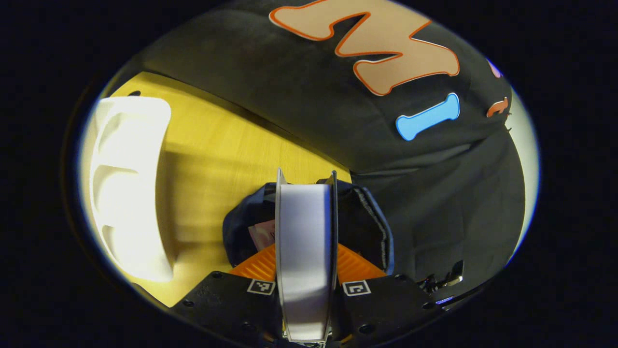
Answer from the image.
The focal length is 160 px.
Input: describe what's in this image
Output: A fisheye wrist view of a gripper with orange fingers around a white spool-like object, over a wooden table with a white compartment tray at left and black fabric with colourful letter cutouts at upper right.
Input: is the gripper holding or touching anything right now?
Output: Yes, it looks to be holding a white spool-like object with thin raised rims between its orange fingers.
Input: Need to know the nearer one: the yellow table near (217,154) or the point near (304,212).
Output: The point near (304,212)
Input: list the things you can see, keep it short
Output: white tray, wooden table, white spool-like object, dark pouch-like item, black cloth, letter cutouts, gripper
